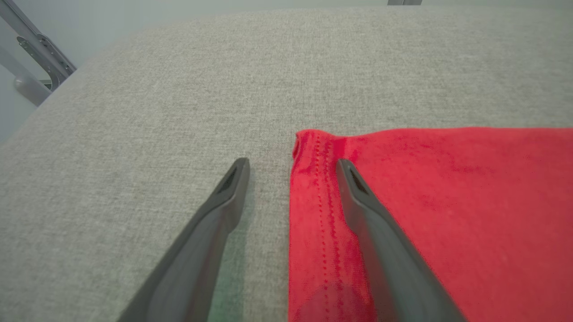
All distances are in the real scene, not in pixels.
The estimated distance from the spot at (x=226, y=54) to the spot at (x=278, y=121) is 3.5 in.
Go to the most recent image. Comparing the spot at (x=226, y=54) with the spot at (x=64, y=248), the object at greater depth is the spot at (x=226, y=54).
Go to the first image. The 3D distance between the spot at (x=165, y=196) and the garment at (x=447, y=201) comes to 4.9 in.
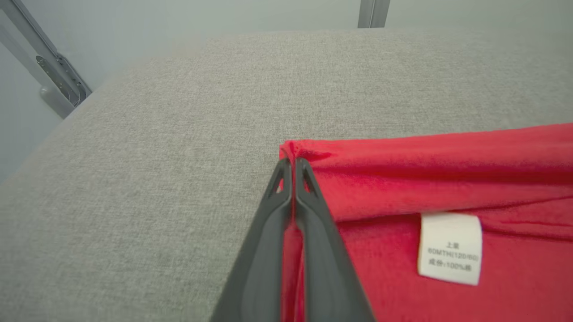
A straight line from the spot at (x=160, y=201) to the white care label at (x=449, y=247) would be 6.4 in long.
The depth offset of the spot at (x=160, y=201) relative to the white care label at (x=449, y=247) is 1.5 in.
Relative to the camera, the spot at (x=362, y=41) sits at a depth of 10.6 in.
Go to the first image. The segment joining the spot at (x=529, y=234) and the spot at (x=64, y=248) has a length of 7.7 in.
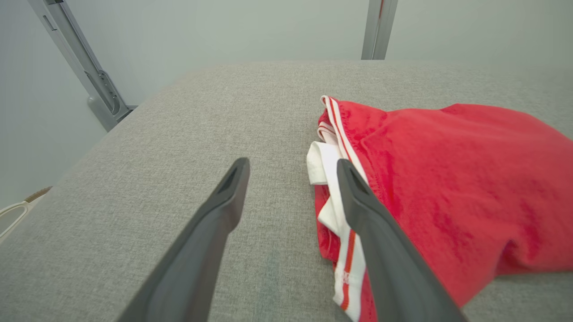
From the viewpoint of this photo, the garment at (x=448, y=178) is 5.5 in away.
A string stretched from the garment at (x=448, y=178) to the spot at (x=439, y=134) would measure 1.4 in.
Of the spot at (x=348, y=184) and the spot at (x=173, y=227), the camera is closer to the spot at (x=348, y=184).
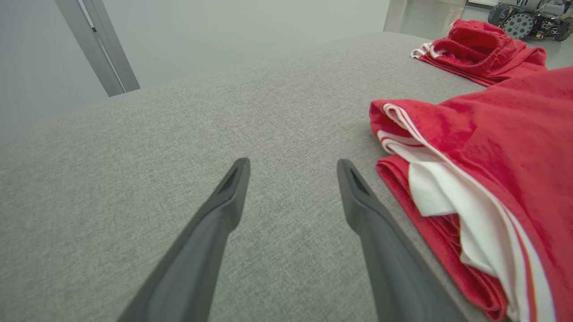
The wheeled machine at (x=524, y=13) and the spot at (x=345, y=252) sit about 103.9 in from each other.
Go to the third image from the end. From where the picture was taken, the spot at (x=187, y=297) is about 4.1 in away.
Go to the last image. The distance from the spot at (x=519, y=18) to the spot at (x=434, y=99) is 94.4 in.
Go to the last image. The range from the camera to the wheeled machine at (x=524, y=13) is 63.1 in.
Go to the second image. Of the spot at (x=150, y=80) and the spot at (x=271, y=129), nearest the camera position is the spot at (x=271, y=129).
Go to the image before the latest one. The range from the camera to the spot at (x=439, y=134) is 6.2 in.
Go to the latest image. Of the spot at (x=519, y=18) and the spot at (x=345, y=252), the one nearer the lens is the spot at (x=345, y=252).
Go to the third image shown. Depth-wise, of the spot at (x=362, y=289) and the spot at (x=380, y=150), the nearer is the spot at (x=362, y=289).
